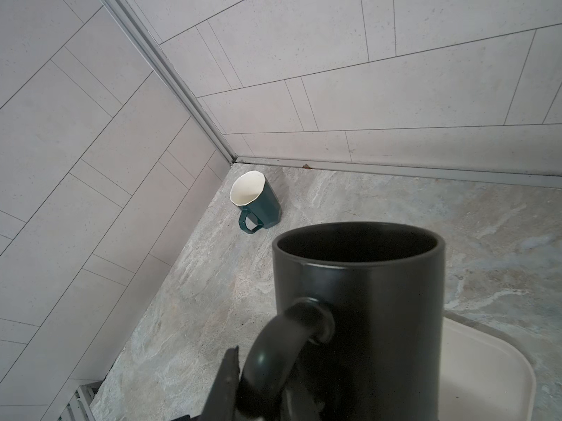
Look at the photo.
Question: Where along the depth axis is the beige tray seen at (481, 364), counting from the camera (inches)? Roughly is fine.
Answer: about 12 inches

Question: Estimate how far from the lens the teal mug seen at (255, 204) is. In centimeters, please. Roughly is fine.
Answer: about 47 centimeters

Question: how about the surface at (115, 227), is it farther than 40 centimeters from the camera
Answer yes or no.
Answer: yes

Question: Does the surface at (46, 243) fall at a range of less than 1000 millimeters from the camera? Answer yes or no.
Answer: yes

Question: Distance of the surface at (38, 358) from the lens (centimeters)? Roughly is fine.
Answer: about 46 centimeters

